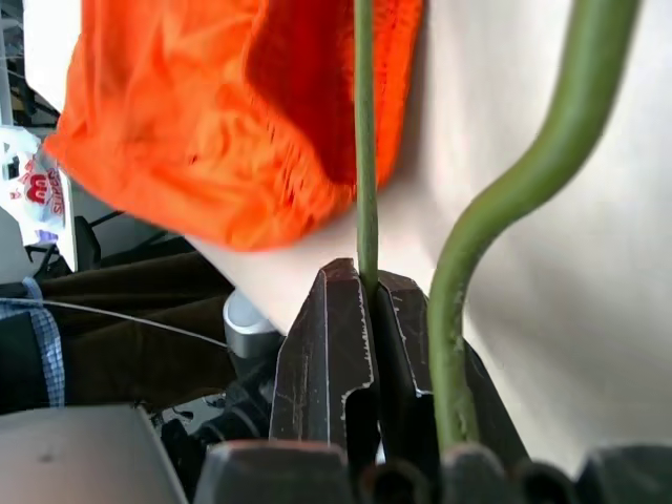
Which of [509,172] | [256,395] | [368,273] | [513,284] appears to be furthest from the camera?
[256,395]

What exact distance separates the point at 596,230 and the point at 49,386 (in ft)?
2.78

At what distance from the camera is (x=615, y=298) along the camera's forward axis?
0.10 metres

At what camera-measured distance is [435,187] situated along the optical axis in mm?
129

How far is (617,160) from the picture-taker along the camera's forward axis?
3.84 inches

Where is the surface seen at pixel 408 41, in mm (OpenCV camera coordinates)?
(22, -60, 118)

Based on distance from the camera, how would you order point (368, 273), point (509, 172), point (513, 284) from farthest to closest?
point (513, 284), point (368, 273), point (509, 172)

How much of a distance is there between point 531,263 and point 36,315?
0.88 m

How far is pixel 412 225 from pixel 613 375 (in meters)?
0.07

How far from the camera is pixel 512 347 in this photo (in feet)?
0.40

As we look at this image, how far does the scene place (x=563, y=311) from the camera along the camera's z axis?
0.360ft

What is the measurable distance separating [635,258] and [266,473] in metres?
0.10

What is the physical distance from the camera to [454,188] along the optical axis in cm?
12.5

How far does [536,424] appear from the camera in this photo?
0.391 ft

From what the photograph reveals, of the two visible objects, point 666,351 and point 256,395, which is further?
point 256,395

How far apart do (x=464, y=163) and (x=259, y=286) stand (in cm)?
12.7

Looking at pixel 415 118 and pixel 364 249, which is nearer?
pixel 364 249

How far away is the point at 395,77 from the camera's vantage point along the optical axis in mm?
122

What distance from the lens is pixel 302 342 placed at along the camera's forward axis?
0.223ft

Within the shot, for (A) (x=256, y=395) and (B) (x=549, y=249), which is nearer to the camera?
(B) (x=549, y=249)

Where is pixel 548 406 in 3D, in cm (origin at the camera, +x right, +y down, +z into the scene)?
(6.2, 4.4, 11.6)

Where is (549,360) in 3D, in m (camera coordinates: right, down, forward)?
(0.061, 0.030, 0.114)

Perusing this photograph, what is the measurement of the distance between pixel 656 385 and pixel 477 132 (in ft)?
0.26
